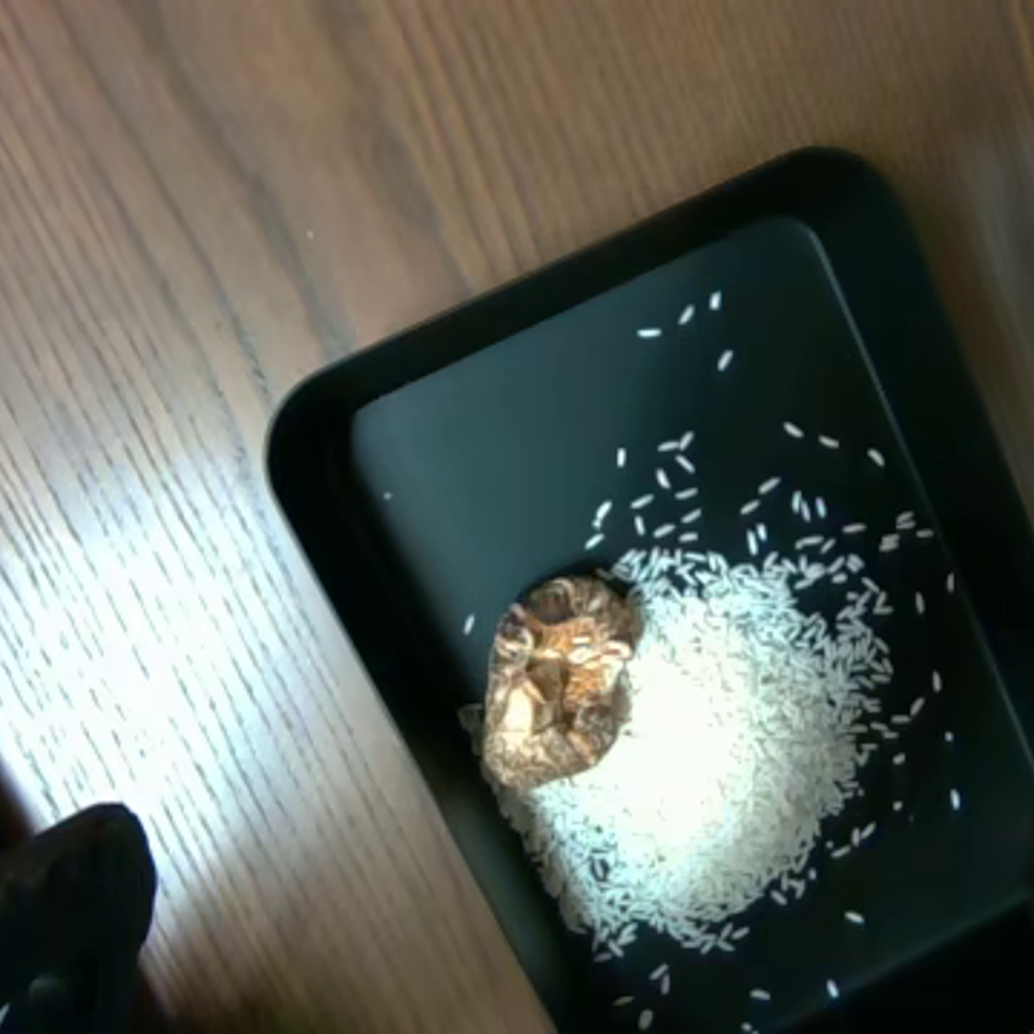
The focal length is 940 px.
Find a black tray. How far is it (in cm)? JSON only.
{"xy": [449, 440], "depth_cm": 28.5}
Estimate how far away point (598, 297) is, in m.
0.285
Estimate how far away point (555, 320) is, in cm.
28.4
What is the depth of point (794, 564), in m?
0.300
